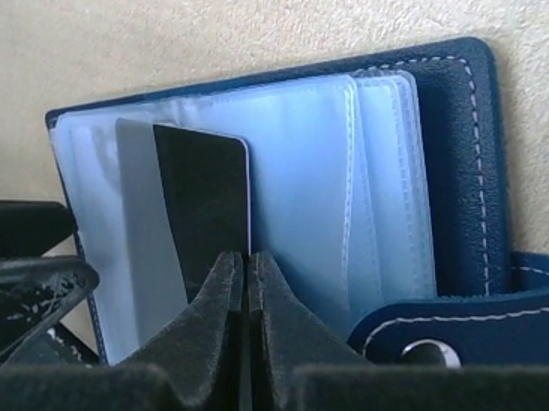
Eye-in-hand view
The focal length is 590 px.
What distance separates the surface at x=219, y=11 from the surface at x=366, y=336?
8.7 centimeters.

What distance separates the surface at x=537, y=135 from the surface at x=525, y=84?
0.9 centimeters.

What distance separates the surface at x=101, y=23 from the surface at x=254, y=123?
7.4 centimeters.

